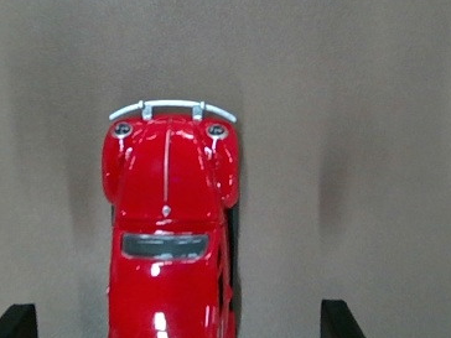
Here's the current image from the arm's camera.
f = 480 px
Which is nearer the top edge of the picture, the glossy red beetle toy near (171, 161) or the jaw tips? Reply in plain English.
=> The glossy red beetle toy near (171, 161) is nearer the top of the picture than the jaw tips.
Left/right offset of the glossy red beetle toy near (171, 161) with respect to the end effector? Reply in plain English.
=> 0.2 centimeters to the left.
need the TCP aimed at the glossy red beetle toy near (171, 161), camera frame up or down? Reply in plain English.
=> Move the hand up.
